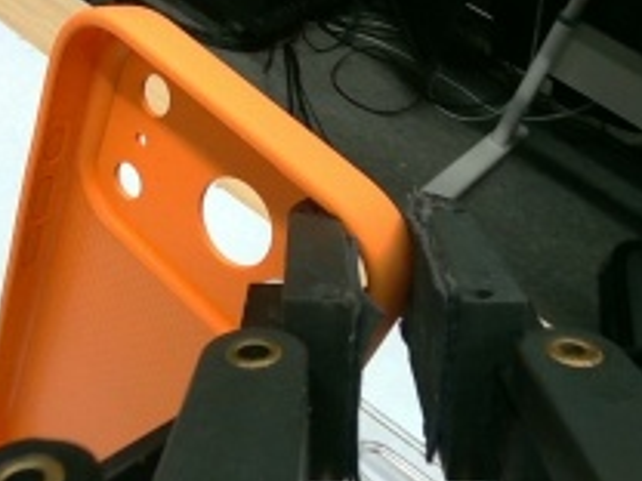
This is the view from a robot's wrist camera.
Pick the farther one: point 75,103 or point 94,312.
Point 94,312, it's more distant.
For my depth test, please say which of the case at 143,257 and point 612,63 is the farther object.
Point 612,63 is the farther one.
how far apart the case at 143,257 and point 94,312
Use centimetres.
Roughly 2.5 centimetres.
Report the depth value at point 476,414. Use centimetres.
Its depth is about 7.5 centimetres.
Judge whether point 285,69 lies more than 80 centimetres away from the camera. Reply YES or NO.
YES
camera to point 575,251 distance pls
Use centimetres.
It's about 155.8 centimetres away.
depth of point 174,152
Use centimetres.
It's about 10.2 centimetres away.
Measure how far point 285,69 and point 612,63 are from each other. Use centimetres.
Close to 80.5 centimetres.
